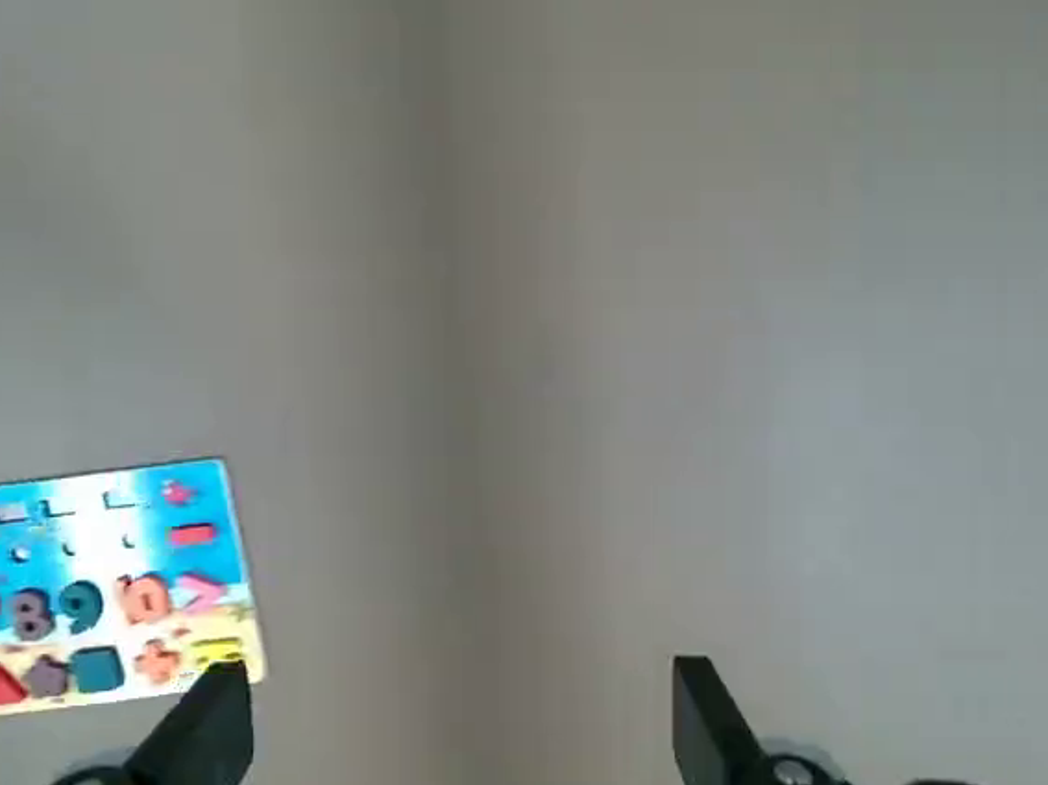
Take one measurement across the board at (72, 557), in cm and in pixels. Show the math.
Physical size: about 18.0 cm
Edges: (62, 476), (90, 702)
Size in the image = sqrt((90 - 62)^2 + (702 - 476)^2) = 228 px
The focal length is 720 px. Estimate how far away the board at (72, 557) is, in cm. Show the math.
Distance from the camera = focal length * physical size / size in the image = 720 * 18.0 / 228 = 56.8 cm
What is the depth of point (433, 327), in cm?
51.2
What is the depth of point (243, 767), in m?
0.135
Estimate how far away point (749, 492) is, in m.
0.534
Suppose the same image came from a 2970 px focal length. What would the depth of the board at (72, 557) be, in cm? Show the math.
Distance from the camera = focal length * physical size / size in the image = 2970 * 18.0 / 228 = 234.5 cm
